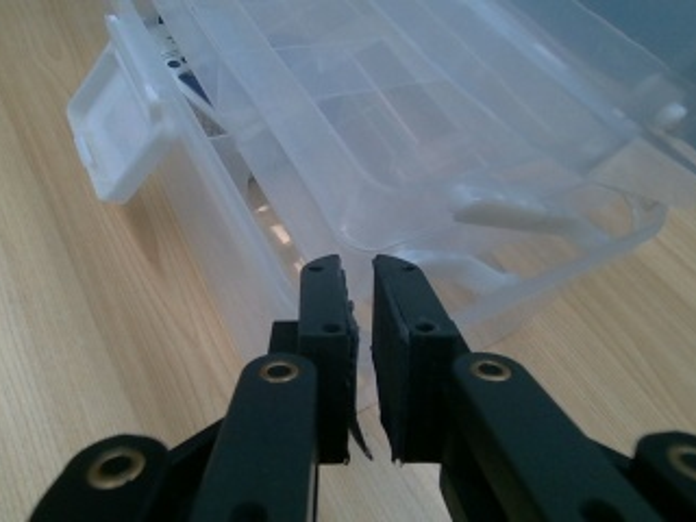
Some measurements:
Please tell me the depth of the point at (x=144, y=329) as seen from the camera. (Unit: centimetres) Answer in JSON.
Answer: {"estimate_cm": 23}
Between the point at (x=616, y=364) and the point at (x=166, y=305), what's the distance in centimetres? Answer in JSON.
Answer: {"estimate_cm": 26}
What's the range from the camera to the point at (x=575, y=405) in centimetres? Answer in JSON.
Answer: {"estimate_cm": 26}
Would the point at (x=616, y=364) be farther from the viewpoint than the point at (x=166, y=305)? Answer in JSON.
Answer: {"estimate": true}
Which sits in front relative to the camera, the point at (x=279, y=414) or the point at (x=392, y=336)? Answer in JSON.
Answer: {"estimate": "point at (x=279, y=414)"}
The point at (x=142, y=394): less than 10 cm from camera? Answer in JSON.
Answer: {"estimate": false}
